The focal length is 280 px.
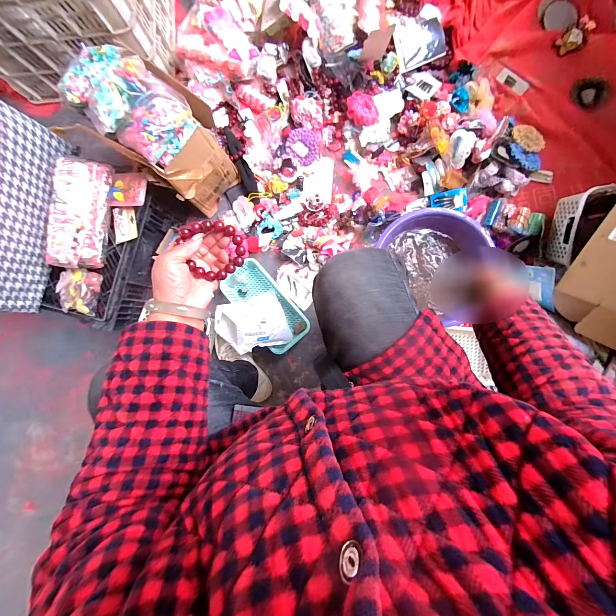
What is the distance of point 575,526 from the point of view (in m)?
0.132

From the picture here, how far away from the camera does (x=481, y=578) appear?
125 mm

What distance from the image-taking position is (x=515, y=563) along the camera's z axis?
0.134 metres

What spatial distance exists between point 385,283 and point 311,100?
689mm

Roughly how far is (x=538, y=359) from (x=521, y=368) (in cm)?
2.2

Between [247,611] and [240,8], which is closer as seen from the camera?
[247,611]

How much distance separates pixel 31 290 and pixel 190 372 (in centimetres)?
57.2

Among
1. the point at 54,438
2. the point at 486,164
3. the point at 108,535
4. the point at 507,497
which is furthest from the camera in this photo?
the point at 54,438

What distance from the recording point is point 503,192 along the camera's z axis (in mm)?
739

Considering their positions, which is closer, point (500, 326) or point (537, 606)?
point (537, 606)

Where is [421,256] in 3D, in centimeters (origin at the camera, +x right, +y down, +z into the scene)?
(30.5, -13.7, 74.9)

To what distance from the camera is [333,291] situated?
0.352 m

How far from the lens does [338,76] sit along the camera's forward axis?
76.0cm

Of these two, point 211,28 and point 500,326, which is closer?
point 500,326

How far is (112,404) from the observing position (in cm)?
29.1

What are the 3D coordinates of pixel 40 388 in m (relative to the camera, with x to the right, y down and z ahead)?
(-0.908, 0.275, 0.950)

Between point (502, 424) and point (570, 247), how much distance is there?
75.0 cm

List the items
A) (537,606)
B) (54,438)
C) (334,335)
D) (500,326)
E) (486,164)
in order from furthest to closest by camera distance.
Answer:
(54,438) > (486,164) > (500,326) > (334,335) > (537,606)

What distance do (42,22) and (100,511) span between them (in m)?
1.041

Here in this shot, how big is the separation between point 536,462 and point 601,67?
121.4 centimetres

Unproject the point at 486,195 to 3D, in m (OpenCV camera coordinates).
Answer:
(0.479, -0.302, 0.748)

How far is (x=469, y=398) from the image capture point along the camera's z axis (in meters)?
0.212

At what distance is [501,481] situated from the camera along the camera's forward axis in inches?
6.31
